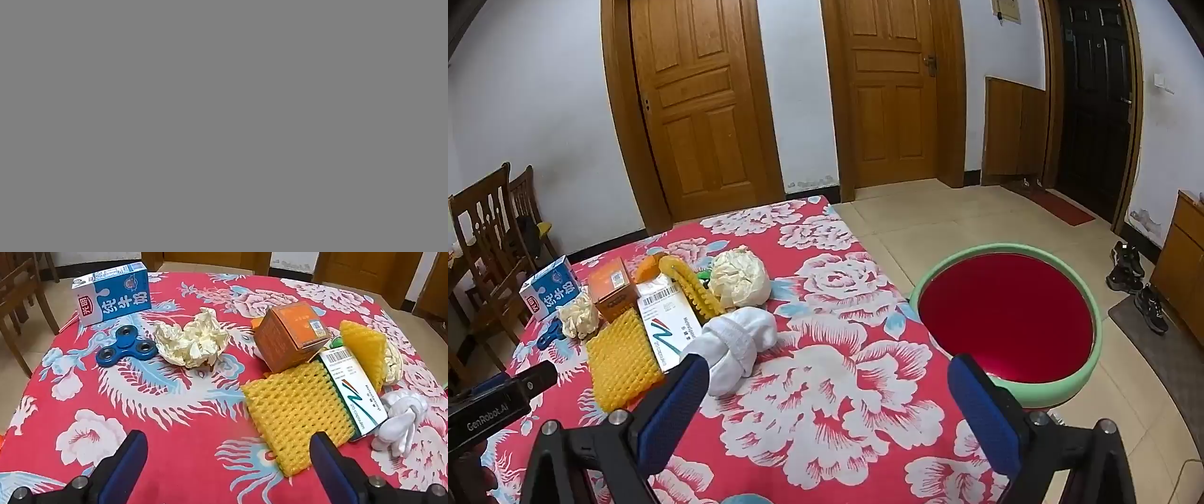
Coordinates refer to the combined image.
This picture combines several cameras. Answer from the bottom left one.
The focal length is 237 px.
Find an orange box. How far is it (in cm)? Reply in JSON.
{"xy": [291, 336], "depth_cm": 18.1}
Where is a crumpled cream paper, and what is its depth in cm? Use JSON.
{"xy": [193, 342], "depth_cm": 22.6}
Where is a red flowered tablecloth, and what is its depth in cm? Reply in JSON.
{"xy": [195, 481], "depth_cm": 16.5}
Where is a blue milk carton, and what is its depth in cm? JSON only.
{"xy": [112, 298], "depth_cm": 28.5}
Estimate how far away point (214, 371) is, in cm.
24.7
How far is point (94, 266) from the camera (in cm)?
164.2
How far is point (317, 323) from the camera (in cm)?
19.5
